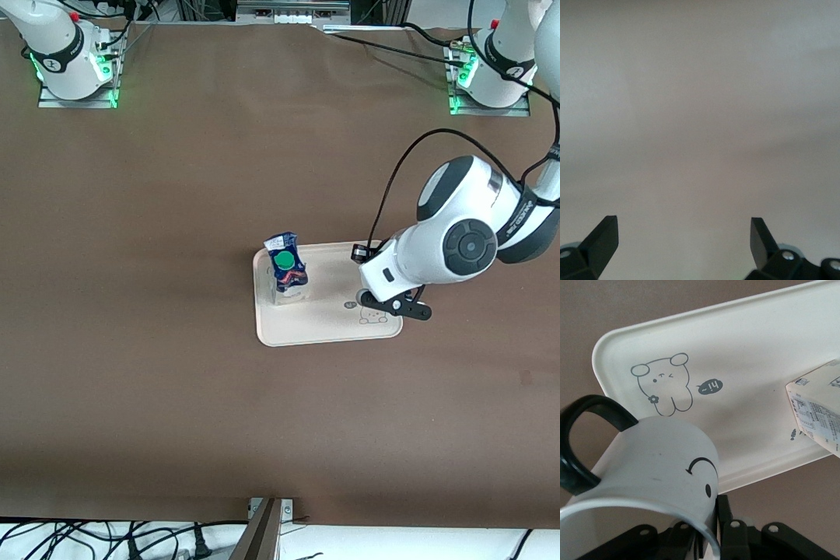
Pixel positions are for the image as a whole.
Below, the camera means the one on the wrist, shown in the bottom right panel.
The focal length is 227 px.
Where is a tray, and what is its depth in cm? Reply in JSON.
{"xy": [763, 367], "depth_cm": 25.9}
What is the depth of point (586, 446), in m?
0.25
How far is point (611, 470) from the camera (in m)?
0.12
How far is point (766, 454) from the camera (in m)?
0.31
